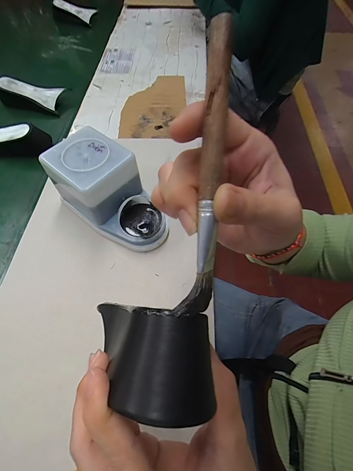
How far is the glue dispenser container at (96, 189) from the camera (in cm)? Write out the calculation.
Opposite edges: (78, 129), (149, 251)
Actual span parallel to the image plane ≈ 21.6 cm
Apparent span = √((149 - 78)² + (251 - 129)²) = 141 px
Focal length ≈ 250 px
Distance from the camera = focal length × actual span / apparent span = 250 × 21.6 / 141 = 38.3 cm
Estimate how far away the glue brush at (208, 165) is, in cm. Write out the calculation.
Opposite edges: (229, 13), (189, 315)
Actual span parallel to the image plane ≈ 15.0 cm
Apparent span = √((229 - 189)² + (315 - 13)²) = 305 px
Distance from the camera = focal length × actual span / apparent span = 250 × 15.0 / 305 = 12.3 cm
